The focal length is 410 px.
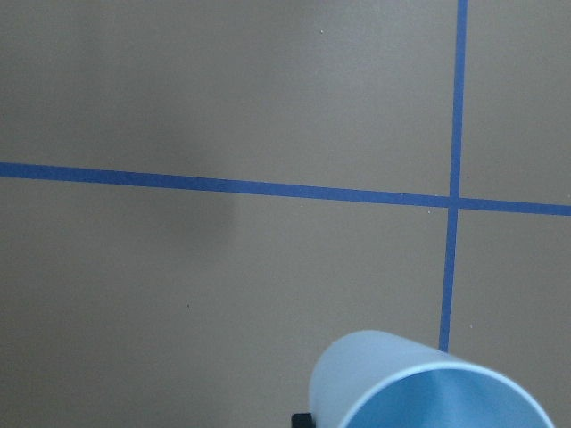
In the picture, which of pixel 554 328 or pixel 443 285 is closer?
pixel 443 285

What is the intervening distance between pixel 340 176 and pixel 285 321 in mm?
129

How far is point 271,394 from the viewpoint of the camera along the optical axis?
1.115 ft

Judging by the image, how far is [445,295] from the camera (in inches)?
14.76

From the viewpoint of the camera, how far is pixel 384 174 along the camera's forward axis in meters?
0.355

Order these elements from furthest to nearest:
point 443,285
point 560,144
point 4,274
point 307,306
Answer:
point 560,144 → point 443,285 → point 307,306 → point 4,274

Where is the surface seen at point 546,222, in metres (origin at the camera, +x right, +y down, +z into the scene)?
(0.252, 0.006, 0.399)

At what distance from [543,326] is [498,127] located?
200mm

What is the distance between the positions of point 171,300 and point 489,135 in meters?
0.313

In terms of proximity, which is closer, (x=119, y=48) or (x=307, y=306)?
(x=119, y=48)

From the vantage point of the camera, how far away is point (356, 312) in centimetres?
35.5

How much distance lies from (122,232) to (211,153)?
0.291ft

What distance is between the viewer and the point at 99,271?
0.304 meters

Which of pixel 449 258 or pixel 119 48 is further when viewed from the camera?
pixel 449 258

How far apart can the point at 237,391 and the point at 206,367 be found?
3.3 cm

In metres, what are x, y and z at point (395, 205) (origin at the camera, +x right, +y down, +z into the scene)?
(0.096, -0.009, 0.359)

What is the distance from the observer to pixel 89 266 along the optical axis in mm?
302

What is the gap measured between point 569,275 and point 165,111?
1.339ft

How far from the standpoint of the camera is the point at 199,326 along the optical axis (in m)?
0.323

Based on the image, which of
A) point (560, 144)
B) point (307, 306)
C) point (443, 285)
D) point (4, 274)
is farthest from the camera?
point (560, 144)

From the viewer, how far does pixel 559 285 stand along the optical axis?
15.98 inches

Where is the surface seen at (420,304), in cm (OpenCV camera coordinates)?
(12.0, 7.9, 36.9)

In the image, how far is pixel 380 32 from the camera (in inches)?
13.74
